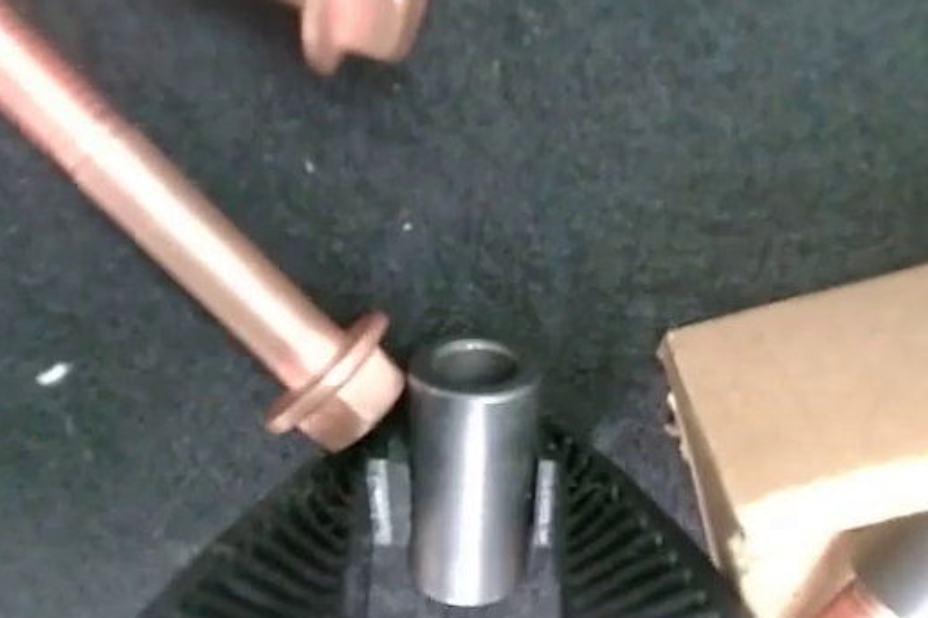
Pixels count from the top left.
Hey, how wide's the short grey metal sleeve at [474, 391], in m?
0.017 m
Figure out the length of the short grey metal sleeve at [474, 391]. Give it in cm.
3.8 cm
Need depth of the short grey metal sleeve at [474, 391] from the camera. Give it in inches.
4.2 in
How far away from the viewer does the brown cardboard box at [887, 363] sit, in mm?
105 mm
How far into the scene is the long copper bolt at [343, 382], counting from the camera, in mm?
113 mm
